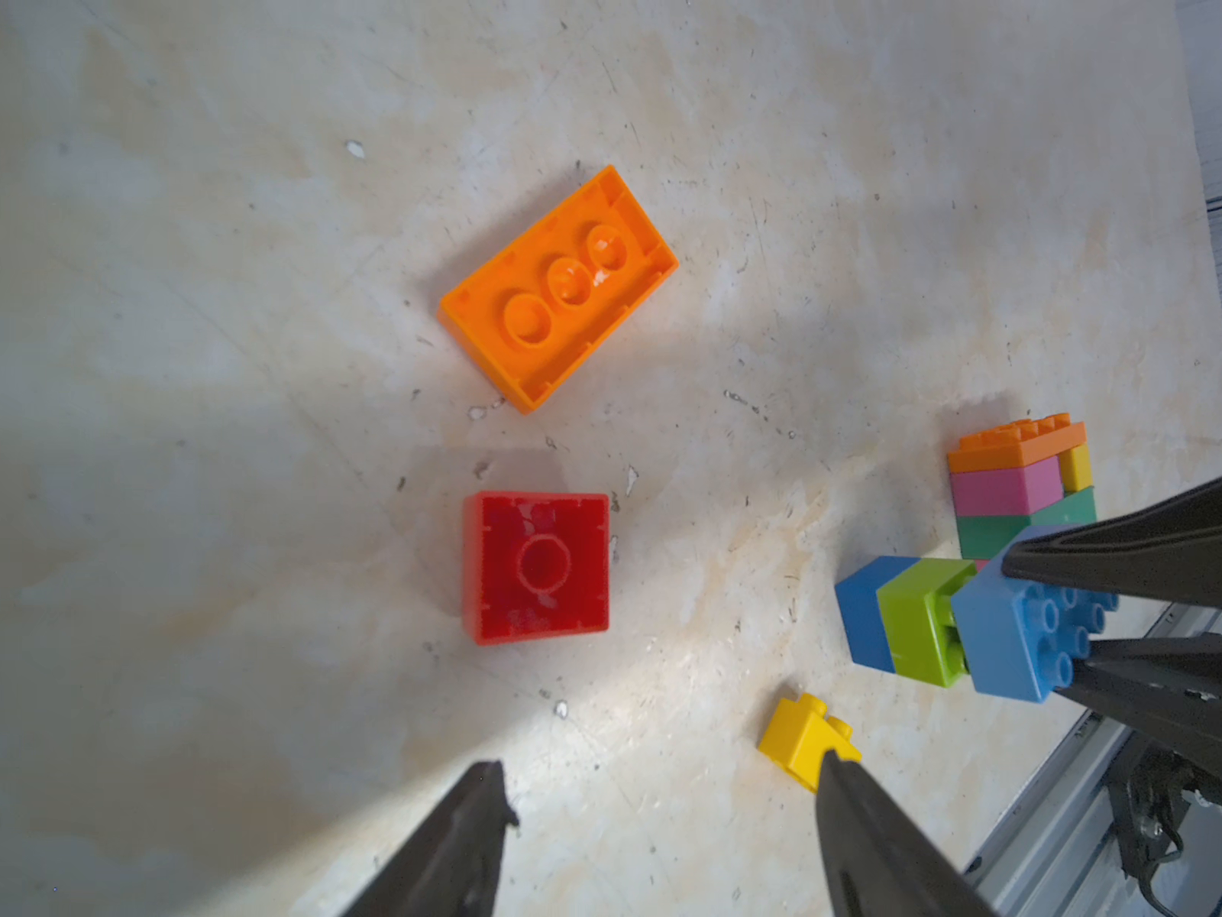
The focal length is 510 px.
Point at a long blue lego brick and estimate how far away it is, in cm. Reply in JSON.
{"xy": [1027, 625], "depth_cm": 15.0}
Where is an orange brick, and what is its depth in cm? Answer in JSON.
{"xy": [549, 297], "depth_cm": 13.2}
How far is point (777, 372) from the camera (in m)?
0.19
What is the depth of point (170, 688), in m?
0.10
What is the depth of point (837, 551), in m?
0.20
